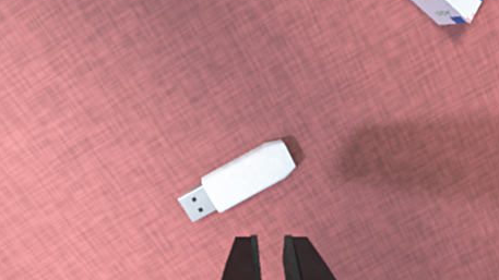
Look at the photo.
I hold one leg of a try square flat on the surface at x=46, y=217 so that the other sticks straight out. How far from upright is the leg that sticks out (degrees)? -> 0
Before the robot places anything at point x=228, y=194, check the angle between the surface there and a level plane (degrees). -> 0
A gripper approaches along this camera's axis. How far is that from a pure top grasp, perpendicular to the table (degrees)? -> 16
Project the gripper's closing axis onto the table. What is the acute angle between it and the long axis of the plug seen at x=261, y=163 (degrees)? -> 28
